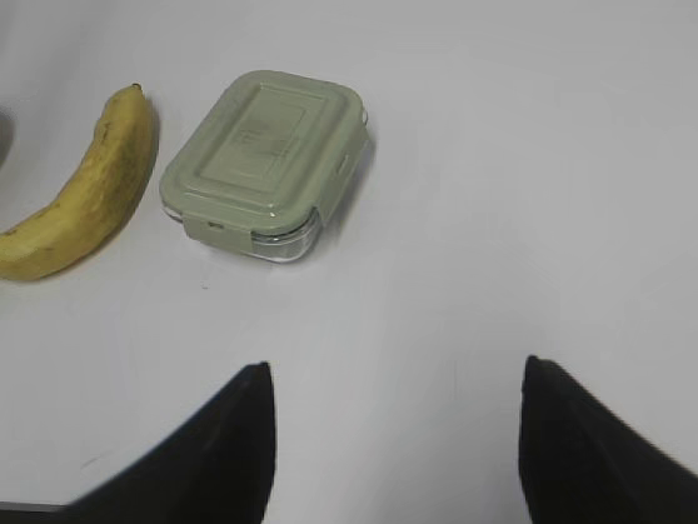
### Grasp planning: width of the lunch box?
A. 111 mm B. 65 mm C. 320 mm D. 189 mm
A

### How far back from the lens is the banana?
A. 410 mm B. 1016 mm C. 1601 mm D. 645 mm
A

